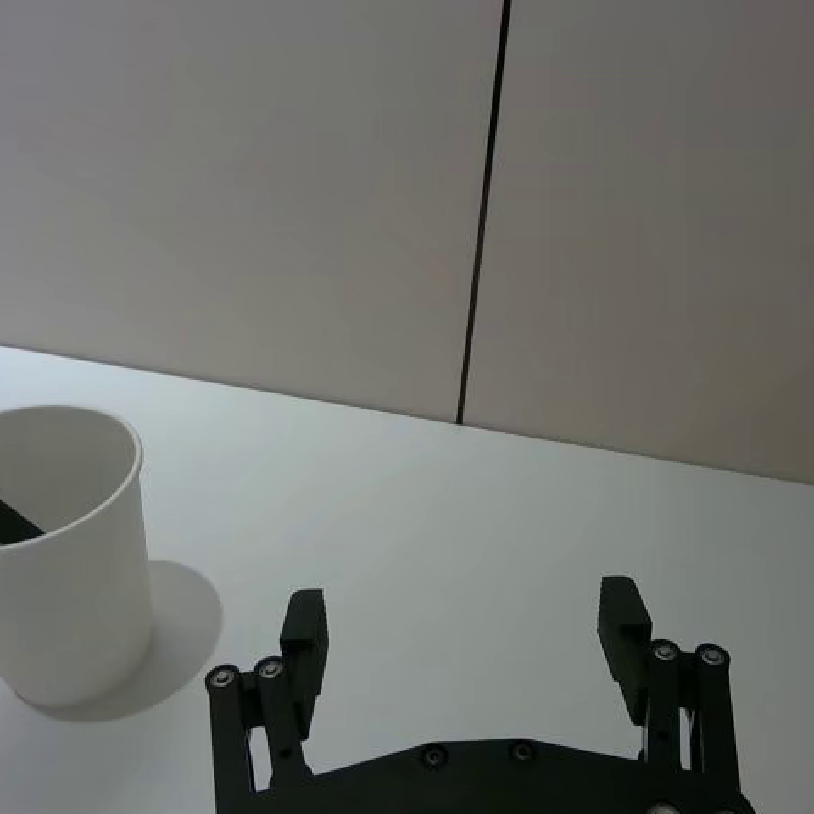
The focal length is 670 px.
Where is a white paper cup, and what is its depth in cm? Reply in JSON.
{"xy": [53, 606], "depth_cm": 25.1}
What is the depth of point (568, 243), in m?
0.404
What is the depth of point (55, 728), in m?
0.293
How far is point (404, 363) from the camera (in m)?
0.475
